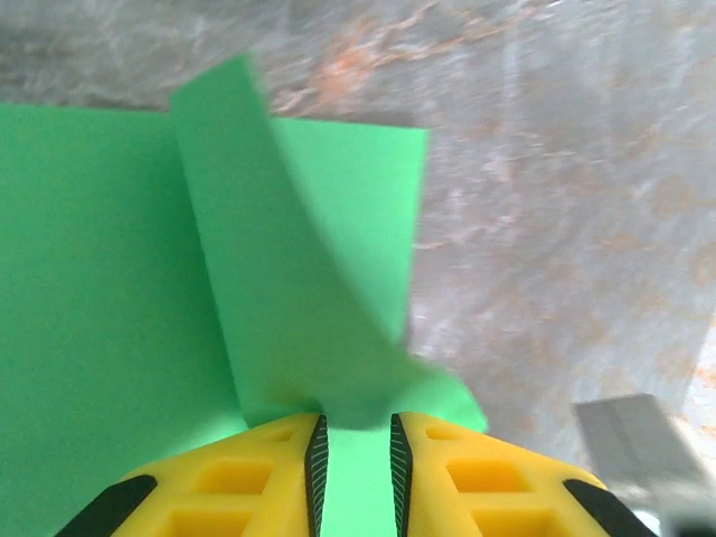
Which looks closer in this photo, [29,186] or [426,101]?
[29,186]

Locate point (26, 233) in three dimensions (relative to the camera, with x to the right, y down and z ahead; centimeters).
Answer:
(-4.9, -0.5, 6.5)

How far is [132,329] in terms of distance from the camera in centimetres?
7.9

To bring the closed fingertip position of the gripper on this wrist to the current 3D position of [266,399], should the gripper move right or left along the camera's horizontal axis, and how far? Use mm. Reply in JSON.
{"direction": "left", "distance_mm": 19}

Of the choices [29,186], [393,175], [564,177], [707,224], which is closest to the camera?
[29,186]

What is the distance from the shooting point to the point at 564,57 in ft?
0.477

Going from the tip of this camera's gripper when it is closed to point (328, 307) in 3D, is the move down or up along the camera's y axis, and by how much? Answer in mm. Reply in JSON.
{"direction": "up", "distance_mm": 27}

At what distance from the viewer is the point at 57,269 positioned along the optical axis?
0.069 m

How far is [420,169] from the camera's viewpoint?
113 mm

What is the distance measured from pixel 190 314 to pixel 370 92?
2.42 inches

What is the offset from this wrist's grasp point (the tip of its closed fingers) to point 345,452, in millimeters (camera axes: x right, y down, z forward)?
(-3, 13, 20)

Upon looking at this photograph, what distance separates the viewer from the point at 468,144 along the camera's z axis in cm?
12.5

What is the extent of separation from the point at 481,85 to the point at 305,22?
2.33 inches

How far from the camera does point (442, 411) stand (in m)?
0.137

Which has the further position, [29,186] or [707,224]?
[707,224]

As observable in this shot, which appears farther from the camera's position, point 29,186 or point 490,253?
point 490,253

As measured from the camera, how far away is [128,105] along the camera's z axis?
0.069 metres

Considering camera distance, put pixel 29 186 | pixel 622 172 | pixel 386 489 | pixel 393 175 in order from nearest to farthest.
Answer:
1. pixel 29 186
2. pixel 393 175
3. pixel 386 489
4. pixel 622 172

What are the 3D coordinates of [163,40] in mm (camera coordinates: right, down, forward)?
(-30, -36, 69)

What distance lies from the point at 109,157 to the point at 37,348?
33 millimetres

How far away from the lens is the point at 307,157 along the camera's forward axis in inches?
3.54

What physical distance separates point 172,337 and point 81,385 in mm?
17

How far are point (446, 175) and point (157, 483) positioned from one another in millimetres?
100

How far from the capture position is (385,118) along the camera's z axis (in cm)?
10.3

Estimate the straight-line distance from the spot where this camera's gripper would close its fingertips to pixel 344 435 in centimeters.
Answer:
1.9

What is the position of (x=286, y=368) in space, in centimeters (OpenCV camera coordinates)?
(-1.4, 2.1, 9.2)
